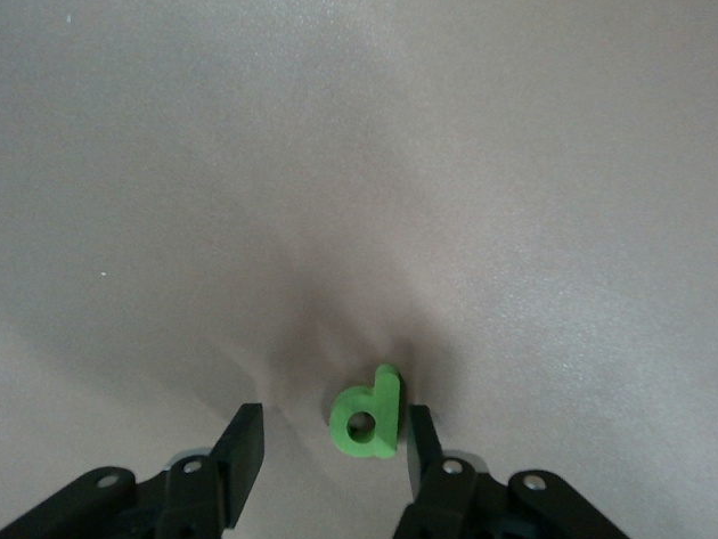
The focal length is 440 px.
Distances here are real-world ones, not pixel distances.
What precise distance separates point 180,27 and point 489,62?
9.9 cm

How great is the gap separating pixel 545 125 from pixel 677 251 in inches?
2.38

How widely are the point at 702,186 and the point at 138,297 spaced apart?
0.193 m

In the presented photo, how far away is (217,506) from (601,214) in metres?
0.138

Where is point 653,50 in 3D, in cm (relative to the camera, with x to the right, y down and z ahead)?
(9.0, -6.7, 13.4)

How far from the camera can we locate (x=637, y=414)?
15.3 centimetres

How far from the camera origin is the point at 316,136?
0.476 ft

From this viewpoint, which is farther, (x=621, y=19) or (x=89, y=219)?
(x=89, y=219)

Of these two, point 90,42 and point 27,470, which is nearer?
point 90,42

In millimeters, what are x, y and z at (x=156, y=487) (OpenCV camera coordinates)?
(-52, 56, 113)

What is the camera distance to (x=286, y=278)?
0.153m

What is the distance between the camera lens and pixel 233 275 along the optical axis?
154 millimetres

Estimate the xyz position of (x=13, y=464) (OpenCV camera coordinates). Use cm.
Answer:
(-13.7, 7.7, 17.3)

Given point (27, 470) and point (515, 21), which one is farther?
point (27, 470)

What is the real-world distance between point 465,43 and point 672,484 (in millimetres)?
170

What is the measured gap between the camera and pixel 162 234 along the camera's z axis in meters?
0.154

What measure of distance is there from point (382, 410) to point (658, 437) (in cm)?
9.9

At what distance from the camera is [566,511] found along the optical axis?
95mm

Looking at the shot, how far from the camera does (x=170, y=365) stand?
0.530 feet

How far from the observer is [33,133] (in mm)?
151

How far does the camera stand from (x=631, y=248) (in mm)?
144
